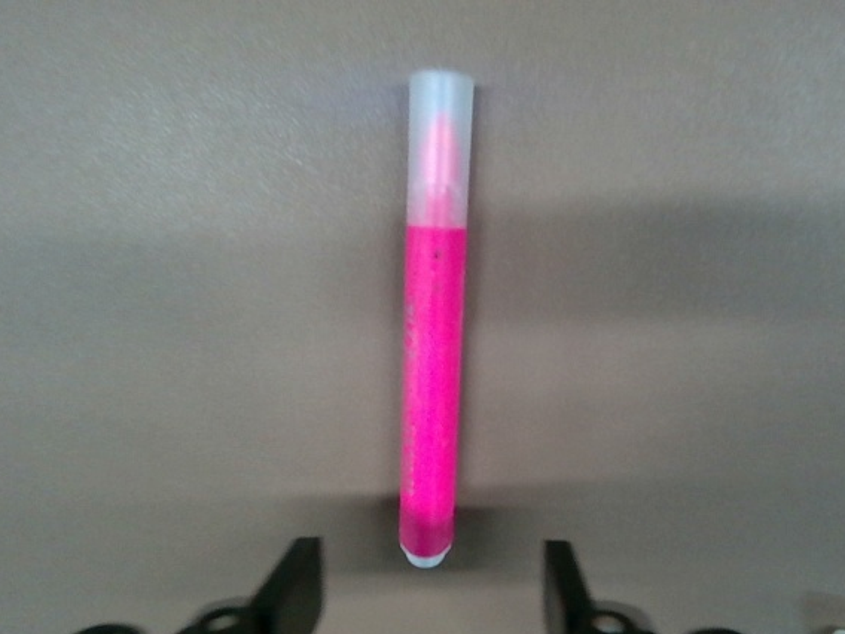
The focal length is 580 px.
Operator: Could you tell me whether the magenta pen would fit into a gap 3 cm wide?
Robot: yes
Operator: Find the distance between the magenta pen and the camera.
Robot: Depth: 14.8 cm.
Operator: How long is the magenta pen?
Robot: Probably 13.3 cm.
